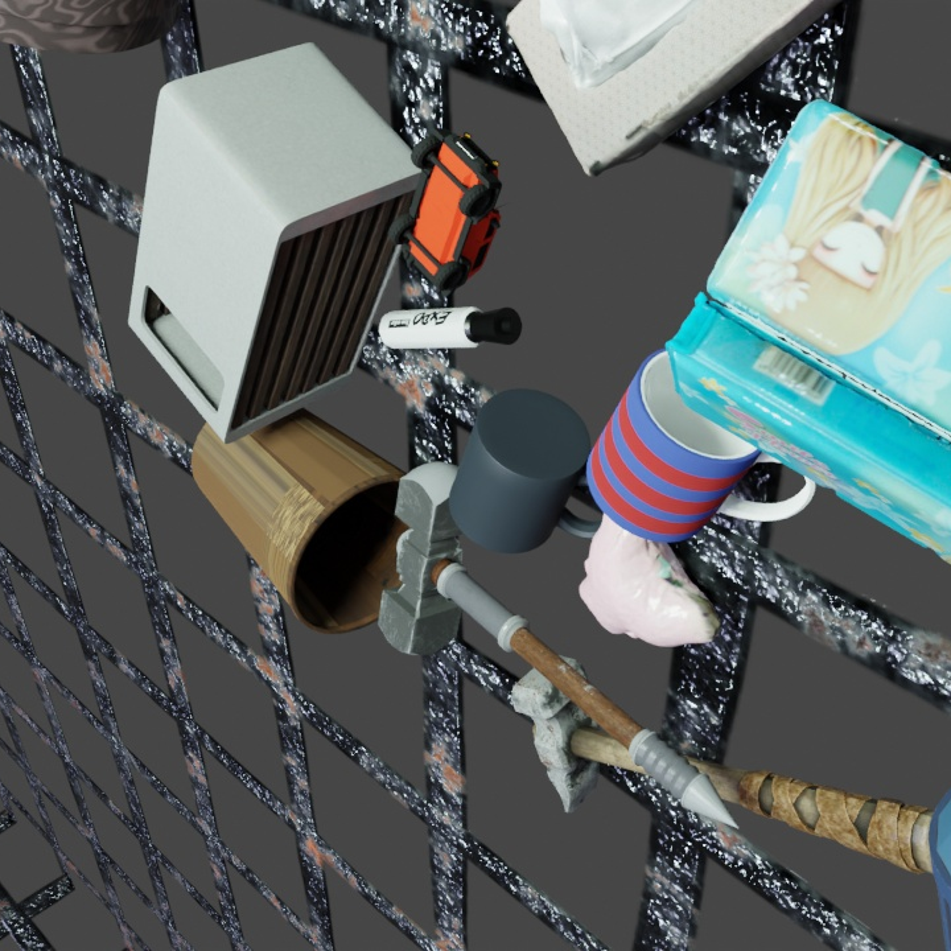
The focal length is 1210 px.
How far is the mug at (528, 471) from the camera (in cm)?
75.0
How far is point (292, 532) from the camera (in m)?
0.85
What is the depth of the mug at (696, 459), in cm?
63.9
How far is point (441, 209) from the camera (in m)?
0.68
